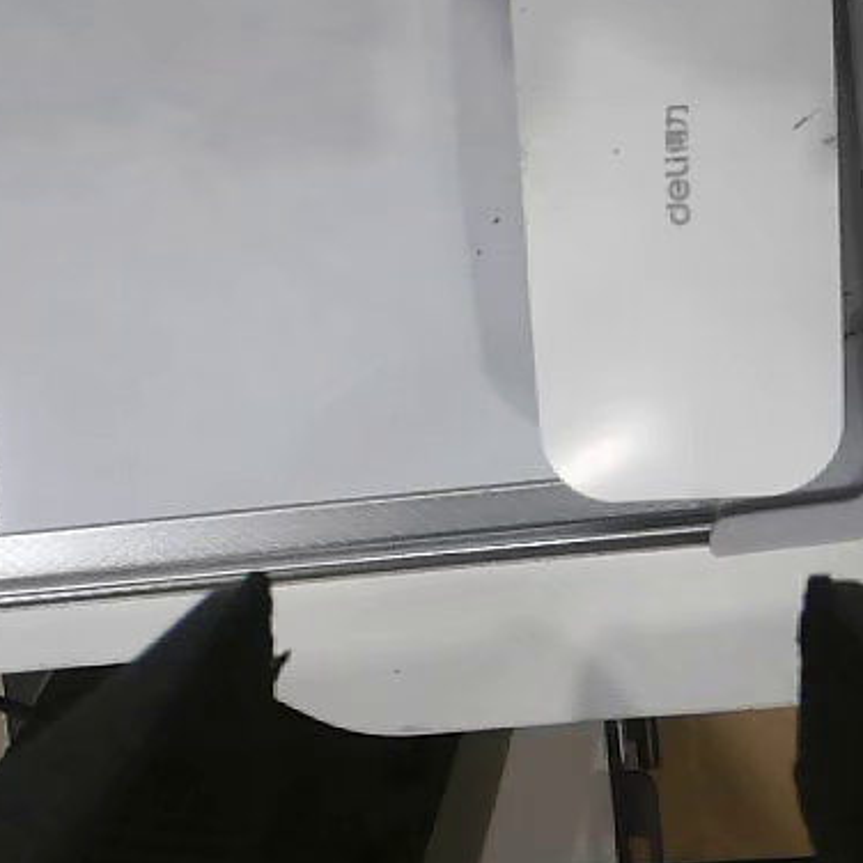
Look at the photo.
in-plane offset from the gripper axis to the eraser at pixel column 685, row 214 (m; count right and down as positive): 0.032, -0.020
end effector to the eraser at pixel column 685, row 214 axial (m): 0.113
